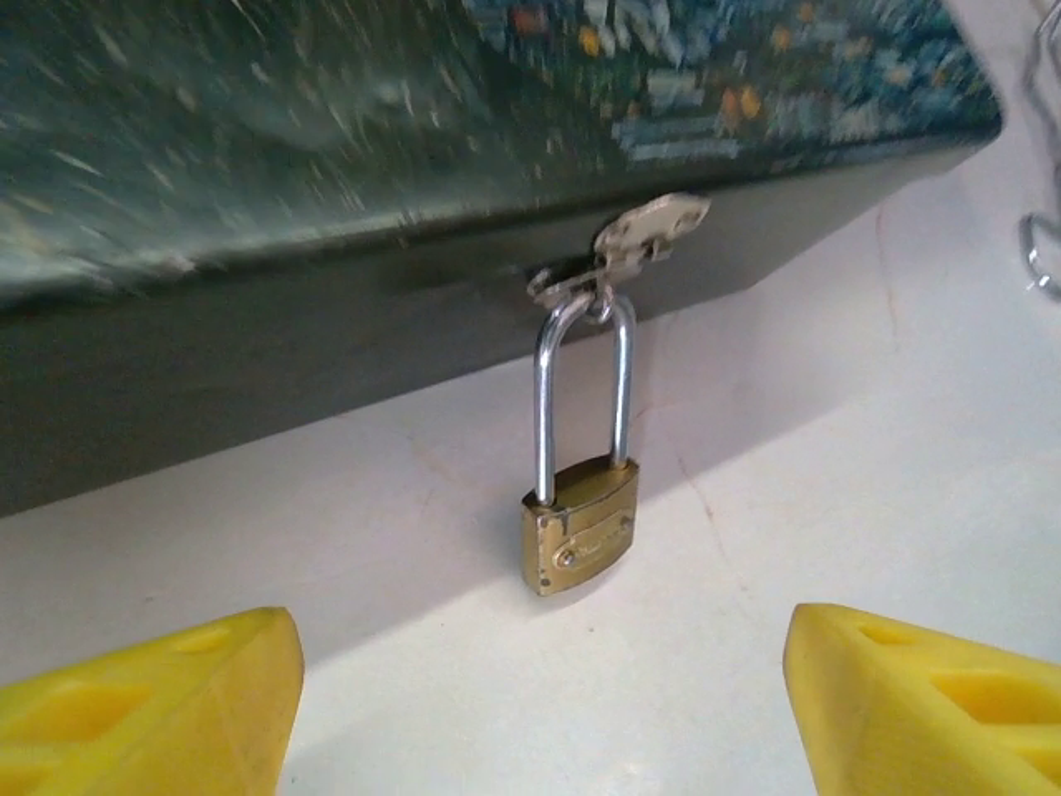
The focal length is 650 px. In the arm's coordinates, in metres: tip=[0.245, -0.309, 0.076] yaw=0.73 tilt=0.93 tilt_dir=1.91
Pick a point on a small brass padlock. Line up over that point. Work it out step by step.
Small brass padlock: pixel (581, 528)
Spot straight below the gripper: (419, 648)
Error right in the picture ≈ 0.028 m
Error up in the picture ≈ 0.026 m
Picture right, in the arm's axes = (cos(yaw), sin(yaw)) = (cos(0.73), sin(0.73)) = (0.745, 0.667)
Picture up, in the arm's axes = (-sin(yaw), cos(yaw)) = (-0.667, 0.745)
Move = error right × picture right + error up × picture up = 0.028 × (0.745, 0.667) + 0.026 × (-0.667, 0.745) = (0.004, 0.038) m
Target = tip + move = (0.245, -0.309) + (0.004, 0.038) = (0.249, -0.271) m
Length of the move = √(0.004² + 0.038²) = 0.038 m
Lined up already (within 0.02 m)? 0.038 ≥ 0.02, so no
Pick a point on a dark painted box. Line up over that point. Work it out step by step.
Dark painted box: pixel (332, 166)
Spot straight below the gripper: (419, 648)
Error right in the picture ≈ -0.040 m
Error up in the picture ≈ 0.050 m
Picture right, in the arm's axes = (cos(yaw), sin(yaw)) = (cos(0.73), sin(0.73)) = (0.745, 0.667)
Picture up, in the arm's axes = (-sin(yaw), cos(yaw)) = (-0.667, 0.745)
Move = error right × picture right + error up × picture up = -0.040 × (0.745, 0.667) + 0.050 × (-0.667, 0.745) = (-0.063, 0.011) m
Target = tip + move = (0.245, -0.309) + (-0.063, 0.011) = (0.182, -0.298) m
Length of the move = √((-0.063)² + 0.011²) = 0.064 m
Lined up already (within 0.02 m)? 0.064 ≥ 0.02, so no
